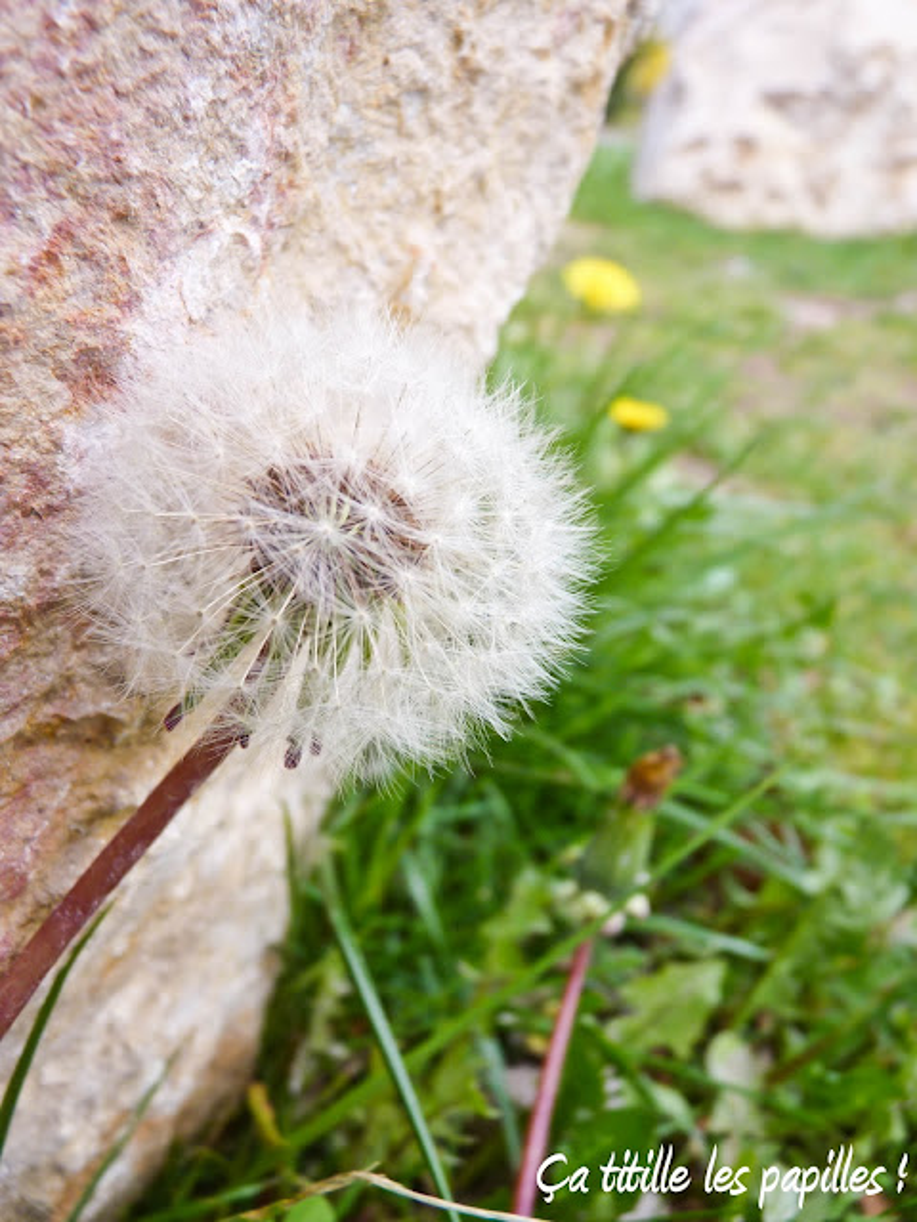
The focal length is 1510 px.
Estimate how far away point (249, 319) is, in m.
0.180
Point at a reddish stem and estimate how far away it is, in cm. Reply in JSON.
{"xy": [551, 1083], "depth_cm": 21.7}
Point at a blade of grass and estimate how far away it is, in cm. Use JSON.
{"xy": [520, 976], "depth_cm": 21.9}
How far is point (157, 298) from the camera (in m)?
0.168
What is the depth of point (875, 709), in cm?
35.8
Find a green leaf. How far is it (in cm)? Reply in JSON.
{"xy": [669, 1007], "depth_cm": 25.0}
